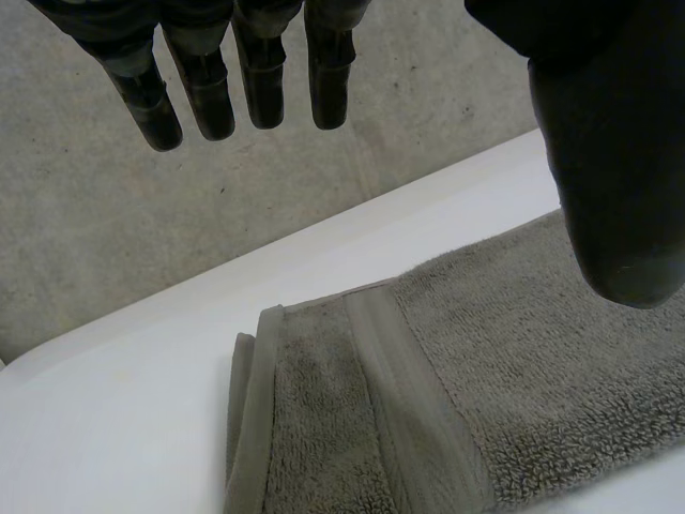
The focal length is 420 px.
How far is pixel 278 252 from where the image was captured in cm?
57.7

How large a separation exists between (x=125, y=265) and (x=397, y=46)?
0.518 meters

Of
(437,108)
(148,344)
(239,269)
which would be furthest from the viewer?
(437,108)

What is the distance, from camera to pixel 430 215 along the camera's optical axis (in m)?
0.486

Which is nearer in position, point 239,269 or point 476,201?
point 476,201

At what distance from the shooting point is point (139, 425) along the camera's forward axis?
0.281 meters

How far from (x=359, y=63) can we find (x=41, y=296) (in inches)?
22.00

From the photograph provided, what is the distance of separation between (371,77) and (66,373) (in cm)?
55.2

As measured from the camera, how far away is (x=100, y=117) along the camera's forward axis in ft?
1.771

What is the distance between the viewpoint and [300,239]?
0.607 metres

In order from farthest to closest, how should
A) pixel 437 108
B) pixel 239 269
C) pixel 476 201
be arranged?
pixel 437 108
pixel 239 269
pixel 476 201

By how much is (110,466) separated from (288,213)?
445 millimetres

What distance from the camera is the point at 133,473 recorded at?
0.241 m

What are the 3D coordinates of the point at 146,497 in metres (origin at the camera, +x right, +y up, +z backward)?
(-0.105, -0.126, -0.221)

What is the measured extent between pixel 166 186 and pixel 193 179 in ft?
0.123

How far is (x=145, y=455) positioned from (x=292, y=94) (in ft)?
1.671

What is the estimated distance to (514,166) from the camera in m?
0.585

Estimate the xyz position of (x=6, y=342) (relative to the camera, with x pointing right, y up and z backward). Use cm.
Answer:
(-45.7, -11.1, -56.5)

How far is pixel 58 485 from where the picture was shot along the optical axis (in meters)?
0.257

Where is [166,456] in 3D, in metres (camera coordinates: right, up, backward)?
(-0.104, -0.115, -0.244)

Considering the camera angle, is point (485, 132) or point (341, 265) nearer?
point (341, 265)

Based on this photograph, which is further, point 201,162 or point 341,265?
point 201,162

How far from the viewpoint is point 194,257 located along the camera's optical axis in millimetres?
619
